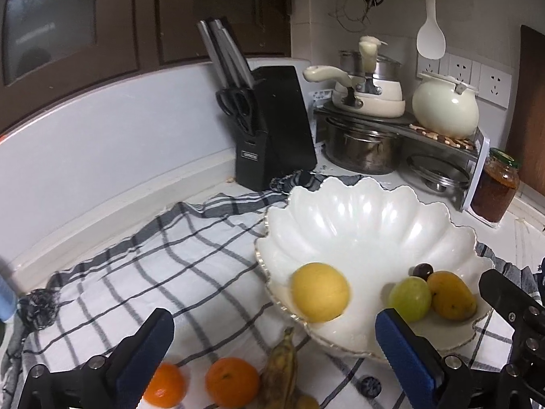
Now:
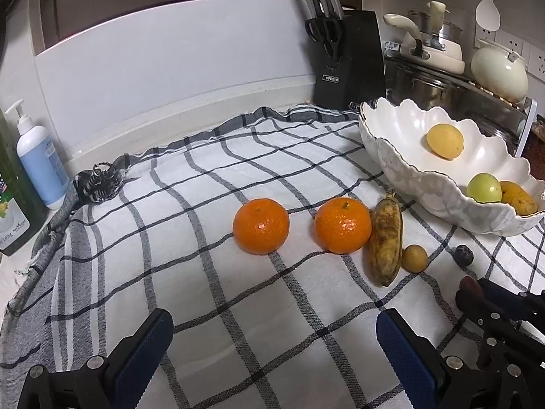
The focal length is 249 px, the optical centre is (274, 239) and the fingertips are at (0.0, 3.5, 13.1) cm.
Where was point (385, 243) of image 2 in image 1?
[268, 406]
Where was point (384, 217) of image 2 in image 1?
[272, 373]
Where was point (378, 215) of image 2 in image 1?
[268, 369]
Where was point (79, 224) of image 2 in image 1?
[30, 355]
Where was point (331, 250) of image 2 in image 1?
[224, 405]
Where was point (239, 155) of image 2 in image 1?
[152, 277]
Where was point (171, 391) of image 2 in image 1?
out of view
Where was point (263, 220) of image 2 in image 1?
[158, 390]
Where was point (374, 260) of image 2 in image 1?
out of view
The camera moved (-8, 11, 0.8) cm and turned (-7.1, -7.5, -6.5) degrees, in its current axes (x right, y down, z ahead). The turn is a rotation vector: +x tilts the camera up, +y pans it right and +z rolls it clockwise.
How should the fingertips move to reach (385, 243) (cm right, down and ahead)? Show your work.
Same point in image 1: (268, 406)
Lens distortion: too large to triangulate
Depth by eye ~ 17.6 cm
Right of the camera ~ 8.5 cm
Down from the camera ~ 0.3 cm
From the fingertips = (right, down, depth) - fingertips = (8.5, 0.3, 17.6) - (0.0, 3.5, 13.1) = (8.5, -3.2, 4.5) cm
Between the fingers? no
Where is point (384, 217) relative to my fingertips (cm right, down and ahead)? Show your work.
Same point in image 1: (272, 373)
Lens distortion: too large to triangulate
Depth by eye ~ 19.6 cm
Right of the camera ~ 9.3 cm
Down from the camera ~ -1.9 cm
From the fingertips = (right, down, depth) - fingertips = (9.3, -1.9, 19.6) - (0.0, 3.5, 13.1) = (9.3, -5.4, 6.5) cm
Between the fingers? no
